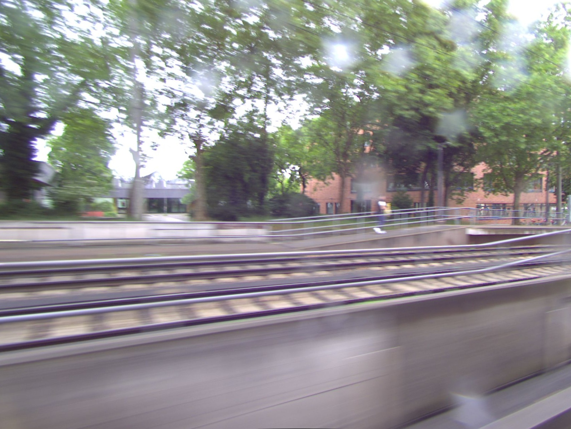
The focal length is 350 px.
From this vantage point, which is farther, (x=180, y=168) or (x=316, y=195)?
(x=316, y=195)

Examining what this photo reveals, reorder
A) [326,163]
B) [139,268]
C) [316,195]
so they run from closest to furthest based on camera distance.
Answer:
[139,268] → [326,163] → [316,195]

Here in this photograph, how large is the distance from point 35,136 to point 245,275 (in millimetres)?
23668

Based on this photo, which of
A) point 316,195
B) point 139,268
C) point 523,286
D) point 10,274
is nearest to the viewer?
point 523,286

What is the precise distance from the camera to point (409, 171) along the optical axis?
2516 centimetres

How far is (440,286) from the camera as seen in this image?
24.6 ft

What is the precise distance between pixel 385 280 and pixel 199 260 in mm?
4932

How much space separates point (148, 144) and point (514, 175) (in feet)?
102

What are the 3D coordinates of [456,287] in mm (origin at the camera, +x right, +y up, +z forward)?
(3731, -1520, 7489)

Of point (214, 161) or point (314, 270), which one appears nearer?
point (314, 270)

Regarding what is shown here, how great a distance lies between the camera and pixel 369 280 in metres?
8.06

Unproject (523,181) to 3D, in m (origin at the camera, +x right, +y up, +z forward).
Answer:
(22.60, 3.06, 32.38)

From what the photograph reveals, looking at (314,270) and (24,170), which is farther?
(24,170)

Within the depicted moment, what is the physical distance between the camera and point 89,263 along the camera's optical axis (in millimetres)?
8496

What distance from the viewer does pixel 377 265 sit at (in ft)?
33.6

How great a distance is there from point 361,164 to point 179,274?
25530 millimetres

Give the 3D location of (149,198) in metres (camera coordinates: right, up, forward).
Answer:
(-22.58, 2.49, 59.80)

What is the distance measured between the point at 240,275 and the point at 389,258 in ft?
16.6

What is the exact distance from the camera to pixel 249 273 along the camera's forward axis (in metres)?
8.49

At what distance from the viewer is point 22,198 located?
73.7 feet

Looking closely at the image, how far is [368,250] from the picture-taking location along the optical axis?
1361 cm

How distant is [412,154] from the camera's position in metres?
25.1

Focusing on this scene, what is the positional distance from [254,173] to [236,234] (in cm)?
1274
